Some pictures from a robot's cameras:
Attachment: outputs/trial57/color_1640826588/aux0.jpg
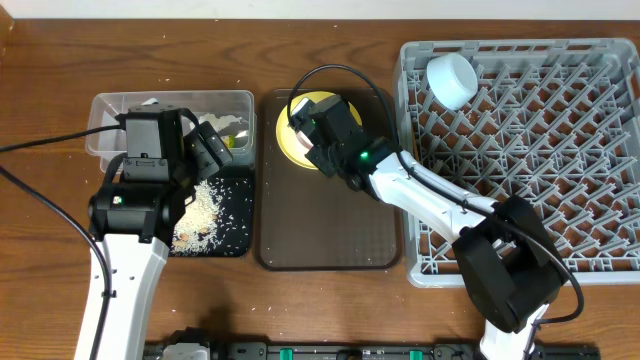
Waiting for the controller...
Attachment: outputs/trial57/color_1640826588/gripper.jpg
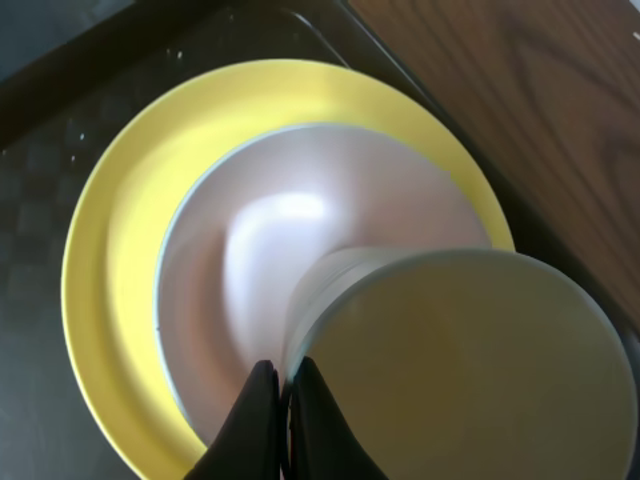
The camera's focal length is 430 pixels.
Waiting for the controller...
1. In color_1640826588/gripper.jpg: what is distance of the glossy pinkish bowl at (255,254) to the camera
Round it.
15 centimetres or so.
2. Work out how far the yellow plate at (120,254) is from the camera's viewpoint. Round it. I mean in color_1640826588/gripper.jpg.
16 centimetres from the camera.
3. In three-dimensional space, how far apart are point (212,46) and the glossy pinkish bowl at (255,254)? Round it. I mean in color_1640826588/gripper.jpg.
approx 11 centimetres
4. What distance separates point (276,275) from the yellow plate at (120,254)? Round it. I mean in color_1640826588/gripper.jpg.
That's roughly 6 centimetres.
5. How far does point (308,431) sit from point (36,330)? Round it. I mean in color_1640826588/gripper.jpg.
Close to 13 centimetres.
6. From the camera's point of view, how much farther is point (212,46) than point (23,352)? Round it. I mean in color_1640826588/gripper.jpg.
Around 5 centimetres, I think.
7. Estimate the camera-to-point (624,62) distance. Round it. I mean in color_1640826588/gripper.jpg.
About 29 centimetres.
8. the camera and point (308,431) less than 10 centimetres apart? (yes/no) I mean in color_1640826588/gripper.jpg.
yes
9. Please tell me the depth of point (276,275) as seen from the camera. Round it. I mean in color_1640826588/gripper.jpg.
Depth: 16 centimetres.
